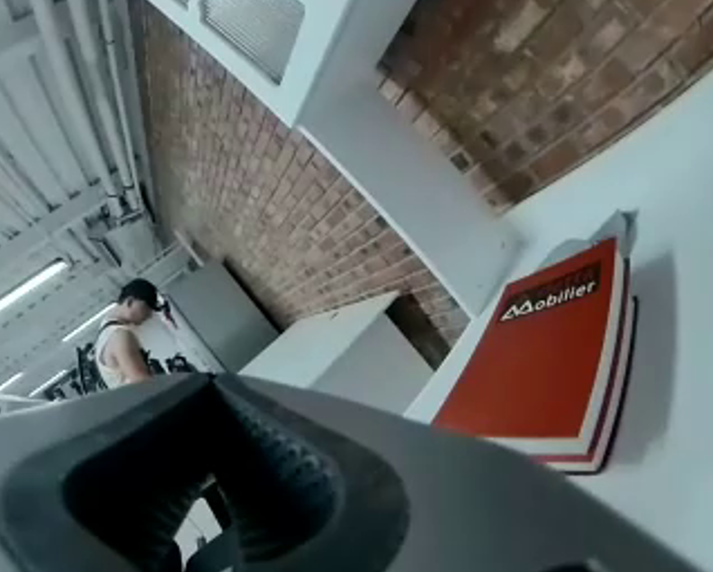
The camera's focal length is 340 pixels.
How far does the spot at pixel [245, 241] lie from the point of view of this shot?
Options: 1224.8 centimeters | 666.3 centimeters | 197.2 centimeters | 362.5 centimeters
197.2 centimeters
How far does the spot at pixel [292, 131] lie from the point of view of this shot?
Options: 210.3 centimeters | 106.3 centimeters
106.3 centimeters
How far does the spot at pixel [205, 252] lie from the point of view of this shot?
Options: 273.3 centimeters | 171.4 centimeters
273.3 centimeters
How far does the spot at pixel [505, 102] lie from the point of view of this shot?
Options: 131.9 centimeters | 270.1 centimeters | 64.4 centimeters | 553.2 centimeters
64.4 centimeters
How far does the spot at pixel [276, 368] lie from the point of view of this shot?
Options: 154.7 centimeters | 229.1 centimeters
154.7 centimeters
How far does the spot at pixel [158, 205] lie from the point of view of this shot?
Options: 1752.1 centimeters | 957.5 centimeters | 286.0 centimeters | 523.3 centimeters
286.0 centimeters
